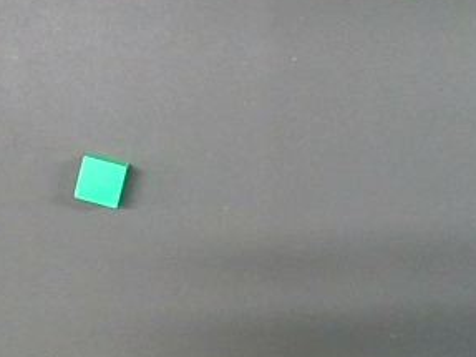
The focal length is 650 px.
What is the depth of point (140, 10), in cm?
53.5
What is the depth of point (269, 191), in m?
0.551
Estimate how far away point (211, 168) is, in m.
0.550
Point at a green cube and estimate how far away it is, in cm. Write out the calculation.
Position in the image: (102, 176)
Opposite edges: (78, 174), (123, 186)
Size in the image = √((123 − 78)² + (186 − 174)²) = 47 px
Real size ≈ 3.8 cm
Distance = focal length × real size ÷ size in the image = 650 × 3.8 ÷ 47 = 52.6 cm
